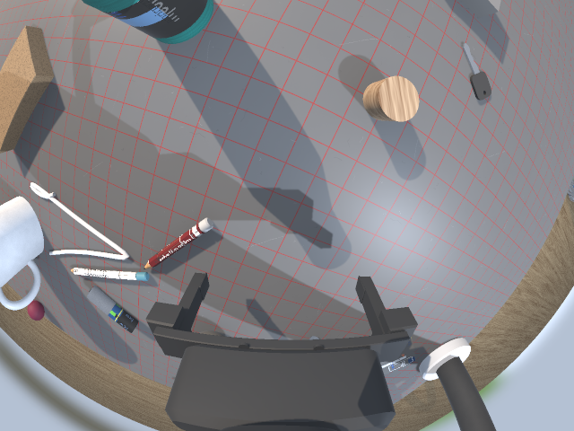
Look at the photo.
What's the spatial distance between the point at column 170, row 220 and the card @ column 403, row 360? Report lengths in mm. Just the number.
334
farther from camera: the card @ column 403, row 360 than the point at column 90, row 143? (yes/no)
yes
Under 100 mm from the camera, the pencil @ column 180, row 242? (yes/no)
no
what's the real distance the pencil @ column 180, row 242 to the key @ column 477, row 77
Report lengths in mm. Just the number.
274
